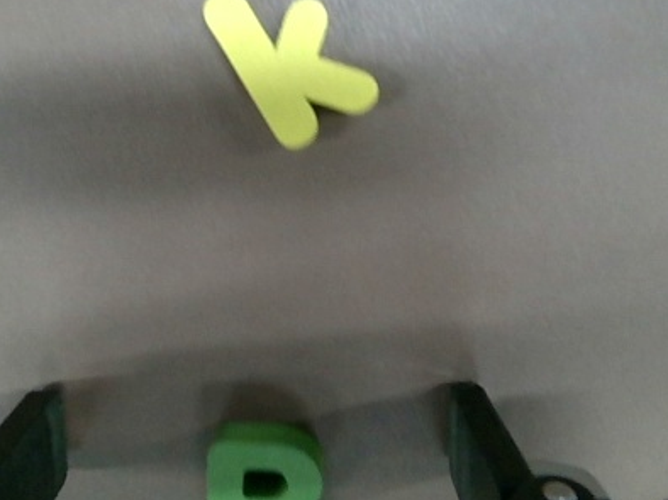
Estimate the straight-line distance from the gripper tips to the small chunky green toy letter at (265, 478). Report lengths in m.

0.023

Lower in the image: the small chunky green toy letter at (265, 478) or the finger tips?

the small chunky green toy letter at (265, 478)

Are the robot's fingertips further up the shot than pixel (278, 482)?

yes

